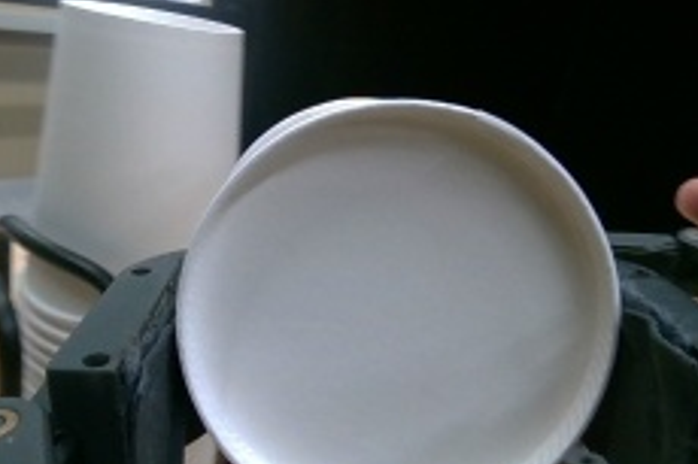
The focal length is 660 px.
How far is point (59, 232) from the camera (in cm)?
19.8
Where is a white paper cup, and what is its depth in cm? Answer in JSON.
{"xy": [399, 292], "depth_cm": 9.3}
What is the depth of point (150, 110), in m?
0.183
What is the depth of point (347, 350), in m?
0.094
